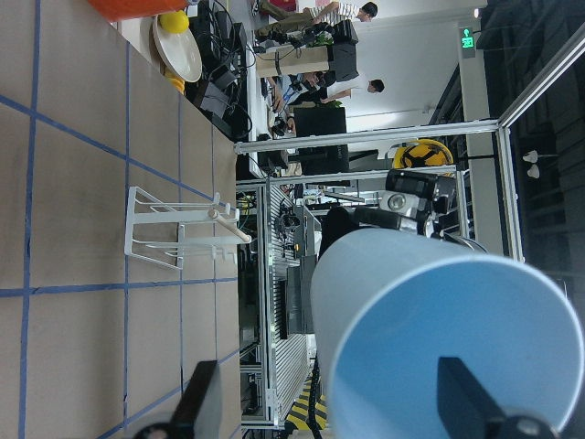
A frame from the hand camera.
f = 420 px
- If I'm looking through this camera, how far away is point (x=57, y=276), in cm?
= 60
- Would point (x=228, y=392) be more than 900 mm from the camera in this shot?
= Yes
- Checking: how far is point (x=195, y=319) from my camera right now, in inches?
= 43
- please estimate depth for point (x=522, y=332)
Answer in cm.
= 17
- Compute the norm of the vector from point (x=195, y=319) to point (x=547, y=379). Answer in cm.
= 101
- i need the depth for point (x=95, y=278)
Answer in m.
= 0.69
